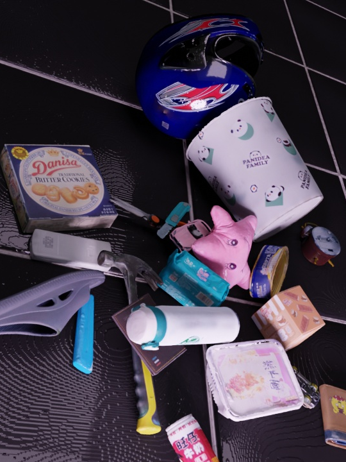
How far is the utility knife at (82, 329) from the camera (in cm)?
100.2
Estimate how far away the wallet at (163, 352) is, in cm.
100.0
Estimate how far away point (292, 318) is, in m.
1.133
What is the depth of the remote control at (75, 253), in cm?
106.9
